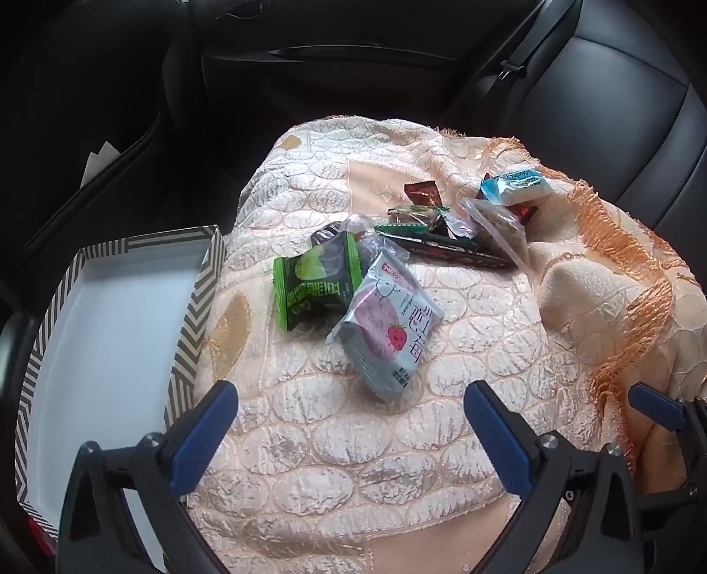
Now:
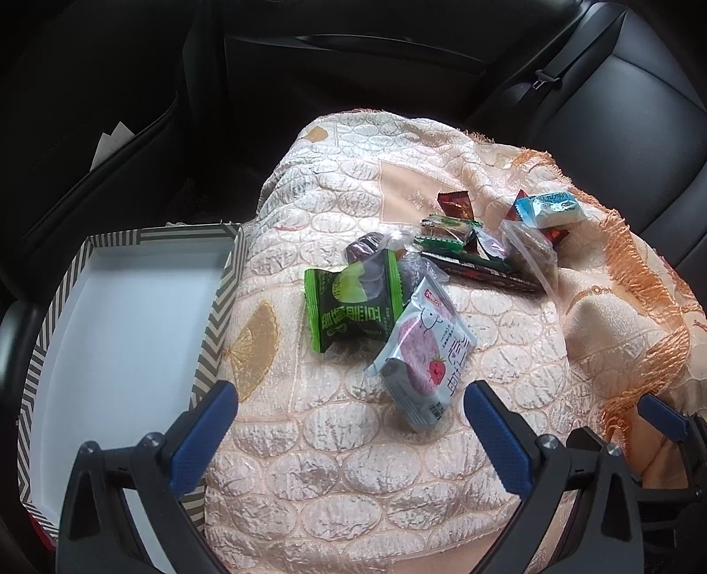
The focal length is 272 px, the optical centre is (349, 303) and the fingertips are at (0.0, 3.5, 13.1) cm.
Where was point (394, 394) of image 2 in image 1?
[355, 360]
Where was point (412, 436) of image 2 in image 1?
[381, 406]
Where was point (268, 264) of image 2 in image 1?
[243, 260]
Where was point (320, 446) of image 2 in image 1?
[288, 418]
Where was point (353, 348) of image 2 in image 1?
[319, 325]
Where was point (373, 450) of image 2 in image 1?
[340, 420]
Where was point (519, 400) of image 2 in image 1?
[493, 367]
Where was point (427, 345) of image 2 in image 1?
[384, 311]
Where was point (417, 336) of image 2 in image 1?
[373, 303]
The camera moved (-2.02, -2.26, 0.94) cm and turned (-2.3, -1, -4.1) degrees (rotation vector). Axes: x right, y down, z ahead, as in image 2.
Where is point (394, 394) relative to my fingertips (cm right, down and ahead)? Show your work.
Same point in image 1: (355, 360)
Lens distortion: small
Corrected for the turn = (355, 360) rotated by (2.3, 1, 4.1) degrees = (356, 349)
Parallax in y = 349 - 394 = -45 px
Pixels from centre = 349 - 303 = 46 px
Depth = (focal length · move down - pixels from centre · move ahead) / parallax = (272 · (-2.26) - 46 · 0.94) / (-45) = (-614.72 - 43.24) / (-45) = -657.96 / (-45) = 14.6 cm
Right of the camera ≈ 2.5 cm
Down from the camera ≈ 5.1 cm
From the fingertips = (right, down, depth) - fingertips = (2.5, 5.1, 14.6) - (0.0, 3.5, 13.1) = (2.5, 1.6, 1.5) cm
Is that point where the fingertips would close? no
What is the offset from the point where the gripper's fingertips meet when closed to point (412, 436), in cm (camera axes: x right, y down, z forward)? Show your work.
Same point in image 1: (381, 406)
Lens distortion: too large to triangulate
Depth by eye ≈ 14.0 cm
Right of the camera ≈ 3.6 cm
Down from the camera ≈ 7.6 cm
From the fingertips = (right, down, depth) - fingertips = (3.6, 7.6, 14.0) - (0.0, 3.5, 13.1) = (3.6, 4.1, 0.9) cm
Is that point where the fingertips would close? no
